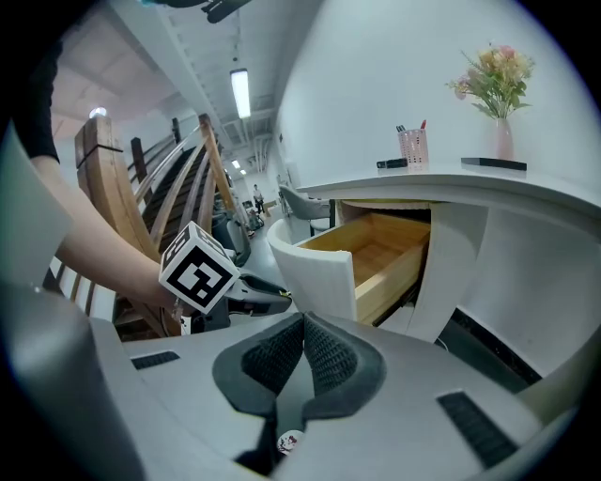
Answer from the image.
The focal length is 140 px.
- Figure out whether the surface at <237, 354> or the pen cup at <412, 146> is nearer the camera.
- the surface at <237, 354>
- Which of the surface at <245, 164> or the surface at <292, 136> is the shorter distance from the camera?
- the surface at <292, 136>
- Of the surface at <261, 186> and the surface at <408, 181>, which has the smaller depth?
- the surface at <408, 181>
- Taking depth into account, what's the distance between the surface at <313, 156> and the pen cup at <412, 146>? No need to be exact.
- ~155 centimeters
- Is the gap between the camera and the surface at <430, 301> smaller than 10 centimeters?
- no
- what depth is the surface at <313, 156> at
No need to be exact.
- ~163 centimeters
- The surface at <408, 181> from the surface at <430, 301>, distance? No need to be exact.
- ~29 centimeters
